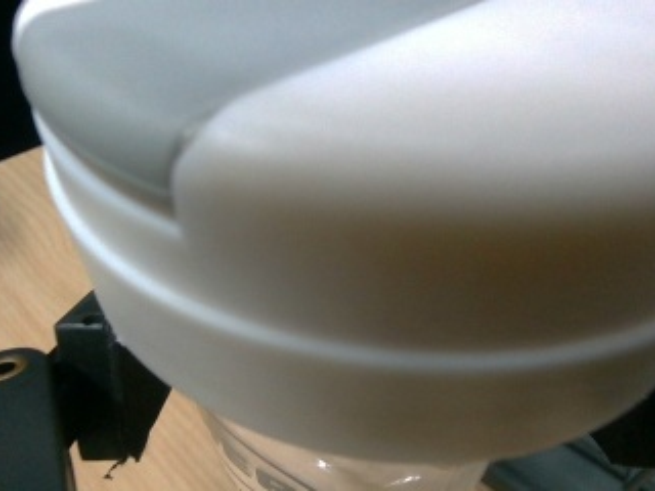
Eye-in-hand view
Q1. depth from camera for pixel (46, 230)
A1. Its depth is about 35.3 centimetres.

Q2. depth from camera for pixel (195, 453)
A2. Its depth is about 21.1 centimetres.

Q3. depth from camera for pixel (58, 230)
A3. Its depth is about 35.3 centimetres.

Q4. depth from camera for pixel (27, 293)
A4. Its depth is about 29.6 centimetres.

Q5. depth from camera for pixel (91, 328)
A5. Its depth is about 7.0 centimetres.

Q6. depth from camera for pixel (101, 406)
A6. Its depth is about 7.3 centimetres.

